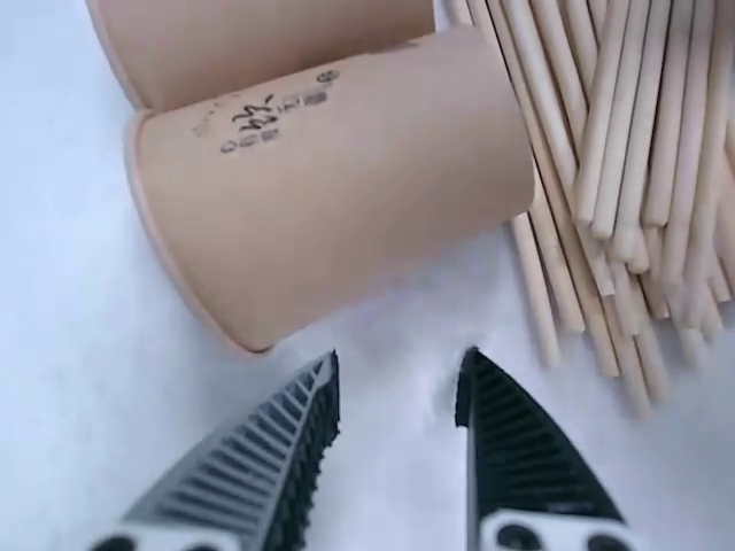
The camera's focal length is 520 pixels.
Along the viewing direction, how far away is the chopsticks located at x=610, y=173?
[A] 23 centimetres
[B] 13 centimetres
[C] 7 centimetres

[B] 13 centimetres

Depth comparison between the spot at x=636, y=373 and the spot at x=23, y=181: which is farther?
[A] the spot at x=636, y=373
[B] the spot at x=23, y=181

[B] the spot at x=23, y=181

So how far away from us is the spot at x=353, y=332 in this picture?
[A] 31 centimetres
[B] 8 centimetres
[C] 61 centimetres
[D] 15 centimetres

[D] 15 centimetres

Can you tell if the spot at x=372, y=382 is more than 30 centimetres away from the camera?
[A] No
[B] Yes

[A] No

